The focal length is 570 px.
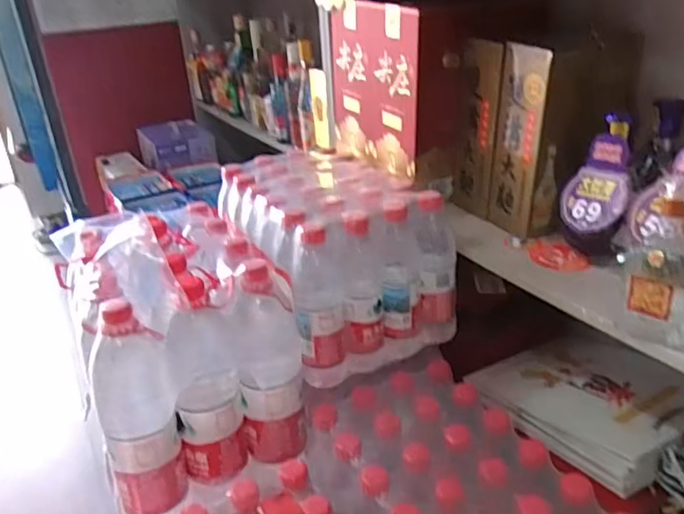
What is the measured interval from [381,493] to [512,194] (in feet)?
1.38

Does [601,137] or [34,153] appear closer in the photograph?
[601,137]

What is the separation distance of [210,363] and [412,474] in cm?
25.9

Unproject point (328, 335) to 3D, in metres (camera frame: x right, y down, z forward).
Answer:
(-0.017, 0.099, 0.725)

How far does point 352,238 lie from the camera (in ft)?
2.34

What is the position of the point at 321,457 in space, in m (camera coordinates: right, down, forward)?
(-0.026, 0.250, 0.717)

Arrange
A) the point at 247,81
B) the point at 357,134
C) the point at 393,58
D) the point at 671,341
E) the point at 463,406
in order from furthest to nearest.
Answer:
1. the point at 247,81
2. the point at 357,134
3. the point at 393,58
4. the point at 463,406
5. the point at 671,341

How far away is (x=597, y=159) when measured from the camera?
2.181ft

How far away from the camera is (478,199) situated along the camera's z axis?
0.85 meters

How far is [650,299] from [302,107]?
77.0 cm

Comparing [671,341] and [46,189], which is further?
[46,189]

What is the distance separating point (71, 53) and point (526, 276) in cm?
134.2

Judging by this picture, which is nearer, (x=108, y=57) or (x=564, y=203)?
(x=564, y=203)

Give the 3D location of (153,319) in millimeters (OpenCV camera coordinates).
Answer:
(-232, 76, 707)

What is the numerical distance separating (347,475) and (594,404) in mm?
360

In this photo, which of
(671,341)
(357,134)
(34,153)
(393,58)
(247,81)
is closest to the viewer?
(671,341)

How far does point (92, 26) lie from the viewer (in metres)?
1.51

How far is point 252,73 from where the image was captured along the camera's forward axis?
130.1 centimetres

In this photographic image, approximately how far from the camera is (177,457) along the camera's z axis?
2.244 ft

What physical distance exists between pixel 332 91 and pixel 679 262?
63.0 cm

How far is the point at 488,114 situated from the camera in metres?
0.78

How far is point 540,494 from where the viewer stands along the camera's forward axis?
0.60 meters

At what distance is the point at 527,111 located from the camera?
72.4 centimetres
